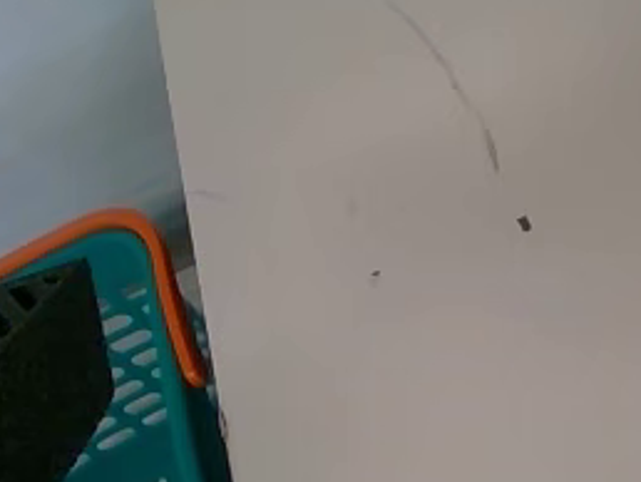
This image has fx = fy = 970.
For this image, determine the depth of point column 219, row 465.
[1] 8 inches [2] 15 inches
2

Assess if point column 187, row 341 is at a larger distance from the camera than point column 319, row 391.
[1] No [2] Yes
2

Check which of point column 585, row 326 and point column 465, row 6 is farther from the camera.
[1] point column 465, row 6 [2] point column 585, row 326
1

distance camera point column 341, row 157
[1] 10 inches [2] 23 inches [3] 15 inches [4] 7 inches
3

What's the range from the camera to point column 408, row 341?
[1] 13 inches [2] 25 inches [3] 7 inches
1

